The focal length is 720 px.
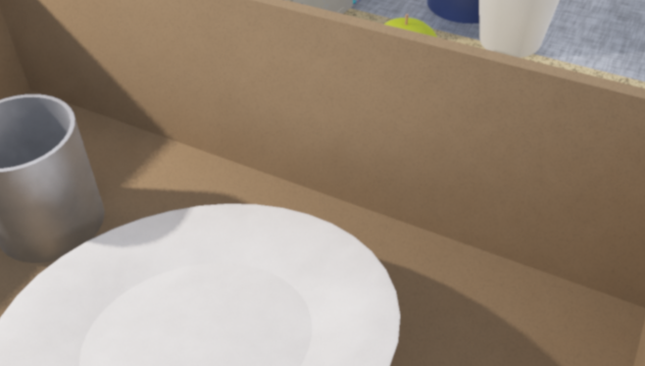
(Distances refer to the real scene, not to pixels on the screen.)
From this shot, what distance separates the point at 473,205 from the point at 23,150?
35.5cm

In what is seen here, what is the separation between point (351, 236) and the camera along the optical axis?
19.35 inches

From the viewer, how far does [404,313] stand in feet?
1.679

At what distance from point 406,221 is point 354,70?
0.138 meters

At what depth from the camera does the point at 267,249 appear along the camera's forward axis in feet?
1.647

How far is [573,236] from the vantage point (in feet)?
1.645

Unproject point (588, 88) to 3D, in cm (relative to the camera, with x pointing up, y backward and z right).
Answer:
(5.4, -42.4, 15.3)

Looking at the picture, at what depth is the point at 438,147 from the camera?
0.506m

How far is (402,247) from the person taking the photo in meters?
0.555

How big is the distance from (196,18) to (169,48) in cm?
4.9

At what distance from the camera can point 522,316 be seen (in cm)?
50.9

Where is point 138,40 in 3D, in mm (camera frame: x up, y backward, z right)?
(116, -583, -150)

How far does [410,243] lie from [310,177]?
9.9 centimetres

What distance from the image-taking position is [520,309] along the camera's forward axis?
1.683 ft

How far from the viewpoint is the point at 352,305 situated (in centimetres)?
44.2

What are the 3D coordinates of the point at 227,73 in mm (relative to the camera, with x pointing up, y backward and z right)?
(85, -558, -73)
